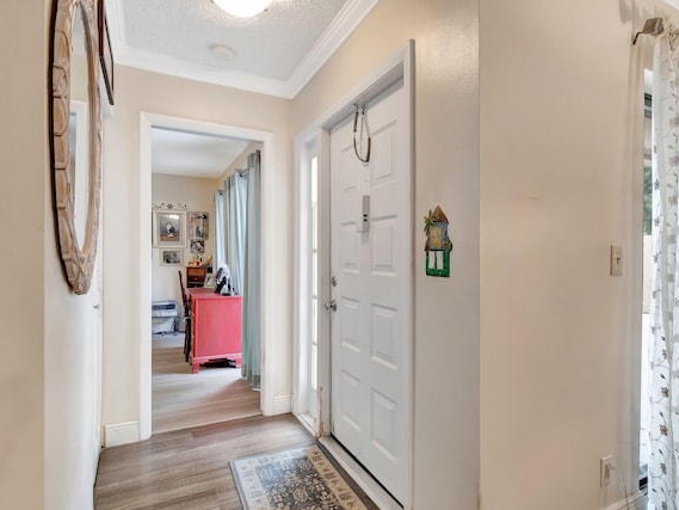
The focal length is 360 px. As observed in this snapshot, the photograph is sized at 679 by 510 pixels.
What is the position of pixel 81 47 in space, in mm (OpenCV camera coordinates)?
(-765, -617, 1066)

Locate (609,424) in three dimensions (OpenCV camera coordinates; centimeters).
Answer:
(117, 74, 155)

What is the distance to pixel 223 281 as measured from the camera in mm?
4331

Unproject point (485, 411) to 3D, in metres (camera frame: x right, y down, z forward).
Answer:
(0.50, 0.54, 1.23)

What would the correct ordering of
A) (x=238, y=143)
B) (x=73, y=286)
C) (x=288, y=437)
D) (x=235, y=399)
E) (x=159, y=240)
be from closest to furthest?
(x=73, y=286) → (x=288, y=437) → (x=235, y=399) → (x=238, y=143) → (x=159, y=240)

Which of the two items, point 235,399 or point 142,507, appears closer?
point 142,507

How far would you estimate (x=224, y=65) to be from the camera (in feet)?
8.35

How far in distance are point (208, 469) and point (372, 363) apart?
3.74ft

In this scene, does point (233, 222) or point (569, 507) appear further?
point (233, 222)

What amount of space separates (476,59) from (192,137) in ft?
12.4

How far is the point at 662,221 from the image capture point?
62.1 inches

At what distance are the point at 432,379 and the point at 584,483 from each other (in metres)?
0.77

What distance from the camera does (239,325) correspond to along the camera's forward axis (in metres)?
4.11

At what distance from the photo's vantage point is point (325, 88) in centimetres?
237

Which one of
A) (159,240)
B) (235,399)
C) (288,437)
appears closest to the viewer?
(288,437)

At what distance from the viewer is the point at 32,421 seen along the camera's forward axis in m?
0.69

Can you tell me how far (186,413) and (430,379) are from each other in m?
2.18

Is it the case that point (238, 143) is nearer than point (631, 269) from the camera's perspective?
No

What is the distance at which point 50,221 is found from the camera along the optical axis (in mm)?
755

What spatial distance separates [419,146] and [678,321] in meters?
1.38

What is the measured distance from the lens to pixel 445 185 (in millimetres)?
1369

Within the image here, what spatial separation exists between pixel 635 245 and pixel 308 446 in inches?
83.4

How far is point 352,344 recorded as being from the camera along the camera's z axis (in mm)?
2152
